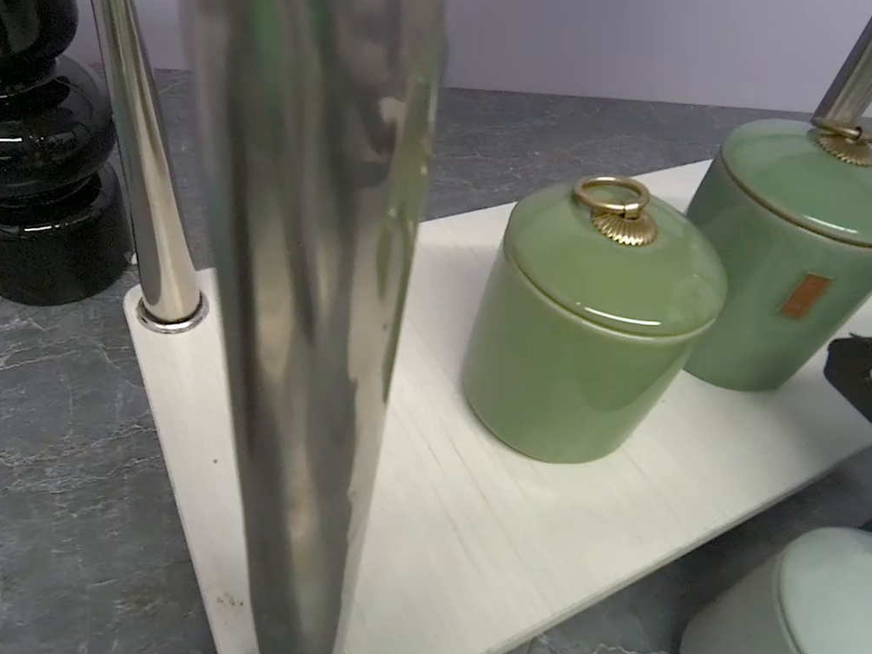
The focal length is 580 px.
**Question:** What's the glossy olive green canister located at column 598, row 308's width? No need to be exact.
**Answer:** Best guess: 3 inches.

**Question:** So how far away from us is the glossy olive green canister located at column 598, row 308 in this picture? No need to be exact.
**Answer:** The camera is 7 inches from the glossy olive green canister located at column 598, row 308.

